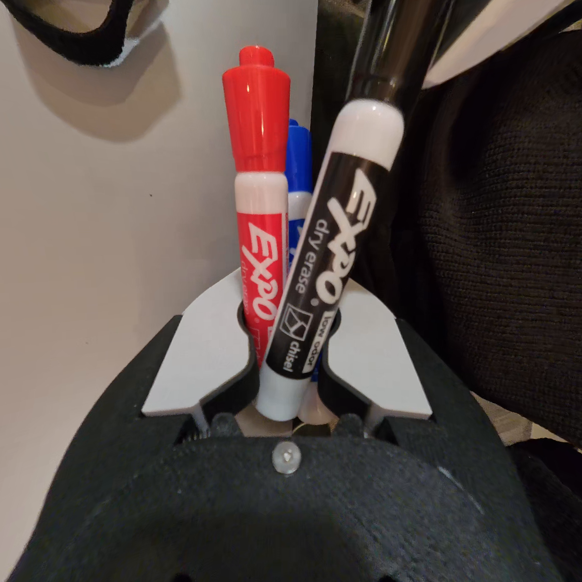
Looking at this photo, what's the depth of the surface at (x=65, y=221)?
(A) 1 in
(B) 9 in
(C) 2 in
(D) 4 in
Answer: D
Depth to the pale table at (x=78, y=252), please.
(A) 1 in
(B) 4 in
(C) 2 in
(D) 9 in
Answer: B
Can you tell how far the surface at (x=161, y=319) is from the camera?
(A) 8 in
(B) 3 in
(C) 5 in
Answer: C
